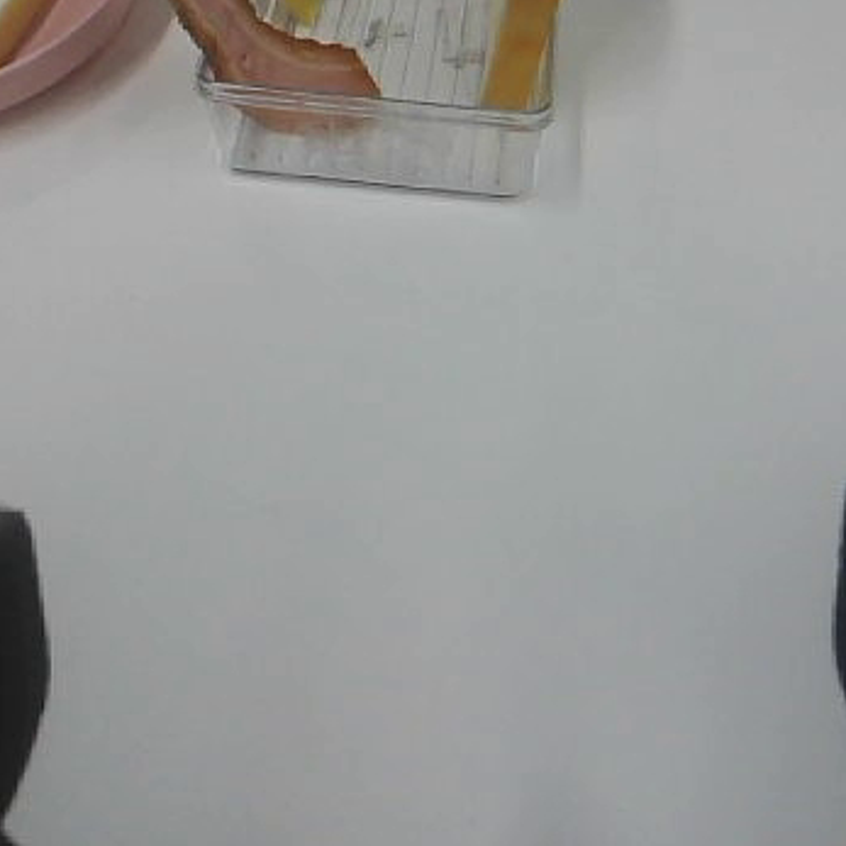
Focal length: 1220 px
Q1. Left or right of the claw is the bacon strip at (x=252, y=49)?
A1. Left

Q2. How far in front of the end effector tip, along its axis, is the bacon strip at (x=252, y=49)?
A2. 0.370 m

